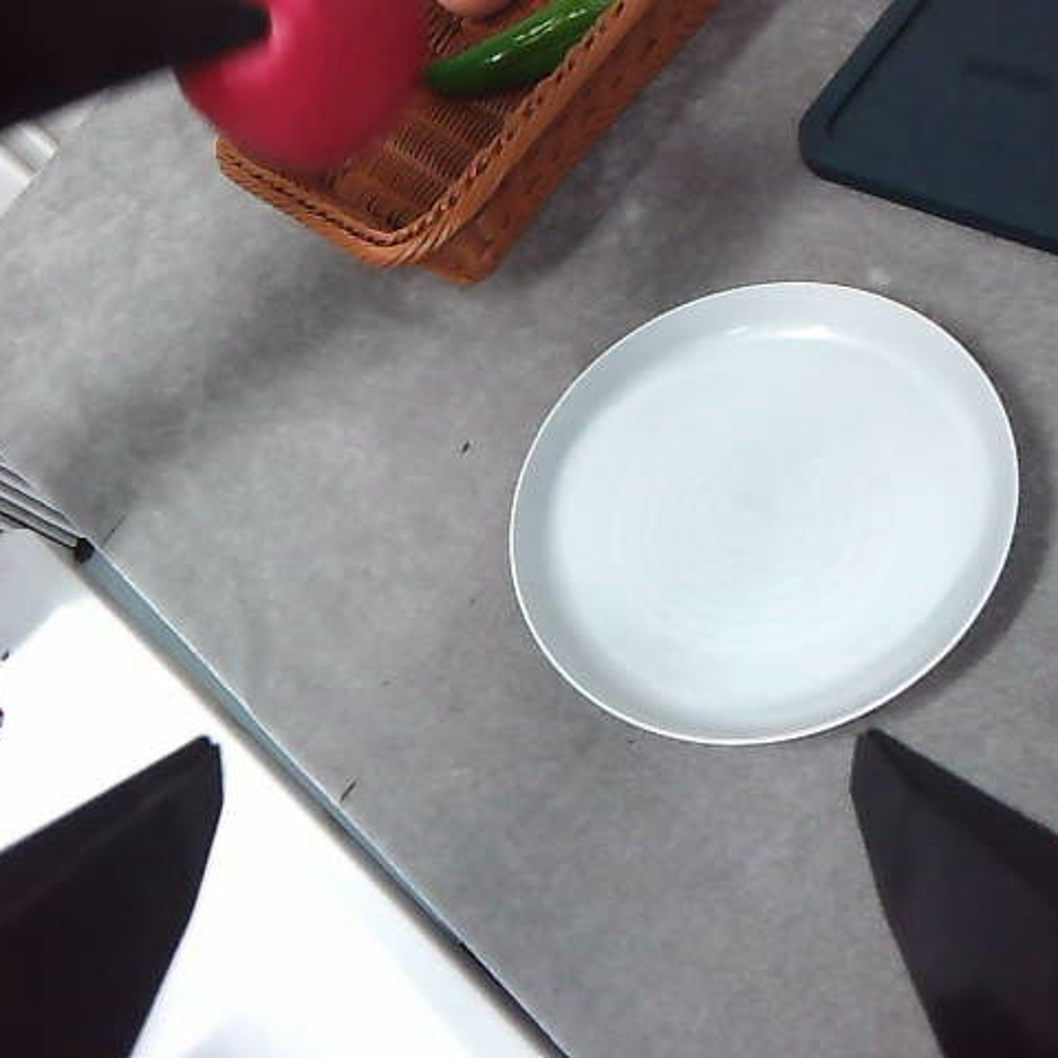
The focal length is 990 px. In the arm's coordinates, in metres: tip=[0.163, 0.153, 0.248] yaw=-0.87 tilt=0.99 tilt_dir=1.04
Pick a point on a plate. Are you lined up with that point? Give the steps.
Plate: at (768, 514)
Spot straight below the gripper: (873, 976)
Offset right in the image: about -0.010 m
Offset up in the image: about 0.157 m
Image right, in the arm's axes = (cos(yaw), sin(yaw)) = (cos(-0.87), sin(-0.87)) = (0.645, -0.764)
Image up, in the arm's axes = (-sin(yaw), cos(yaw)) = (0.764, 0.645)
Move = offset right * image right + offset up * image up = -0.010 * (0.645, -0.764) + 0.157 * (0.764, 0.645) = (0.113, 0.109) m
Target = tip + move = (0.163, 0.153) + (0.113, 0.109) = (0.276, 0.262) m
Distance to move = sqrt(0.113^2 + 0.109^2) = 0.157 m
Lined up (within 0.02 m)? 0.157 >= 0.02, so no
